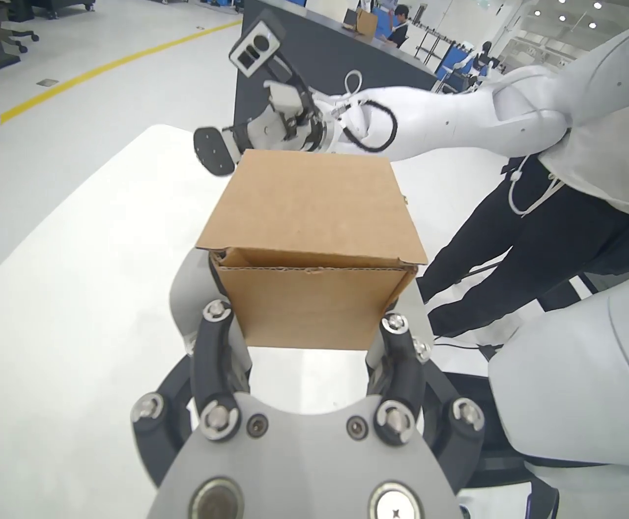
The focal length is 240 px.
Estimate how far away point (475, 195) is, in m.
2.532
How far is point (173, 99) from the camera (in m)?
1.883
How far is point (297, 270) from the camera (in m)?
0.087
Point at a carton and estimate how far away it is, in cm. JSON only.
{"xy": [315, 211], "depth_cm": 10.2}
